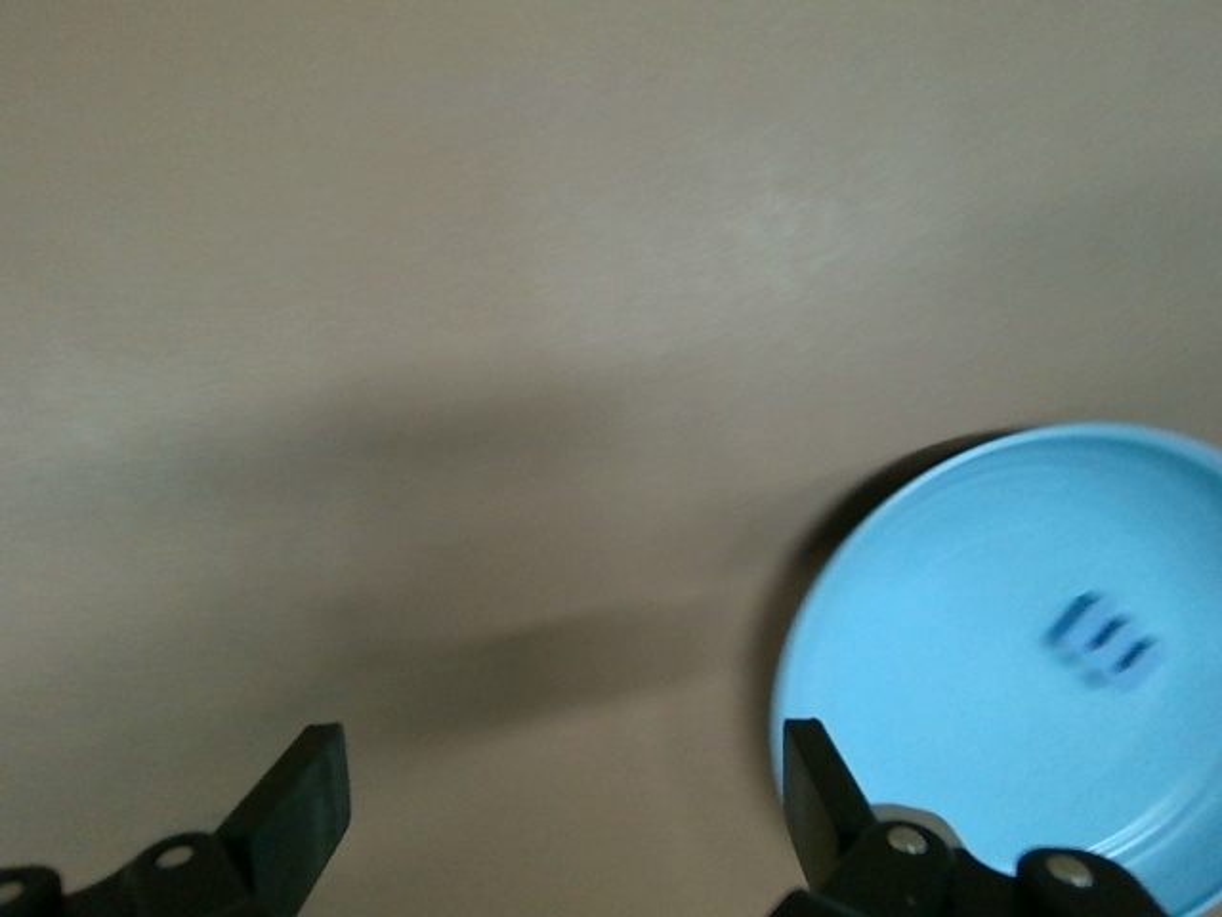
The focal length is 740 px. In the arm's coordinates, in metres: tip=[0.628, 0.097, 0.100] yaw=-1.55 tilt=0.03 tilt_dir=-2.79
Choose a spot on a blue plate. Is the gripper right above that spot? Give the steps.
Blue plate: pixel (1003, 650)
Where the gripper would land: (579, 588)
Error right in the picture ≈ 0.155 m
Error up in the picture ≈ -0.025 m
Picture right, in the arm's axes = (cos(yaw), sin(yaw)) = (cos(-1.55), sin(-1.55)) = (0.021, -1.000)
Picture up, in the arm's axes = (-sin(yaw), cos(yaw)) = (1.000, 0.021)
Move = error right * picture right + error up * picture up = 0.155 * (0.021, -1.000) + (-0.025) * (1.000, 0.021) = (-0.022, -0.156) m
New position = tip + move = (0.628, 0.097) + (-0.022, -0.156) = (0.606, -0.059) m
Length of the move = sqrt((-0.022)^2 + (-0.156)^2) = 0.158 m
Lined up (within 0.02 m)? 0.158 >= 0.02, so no
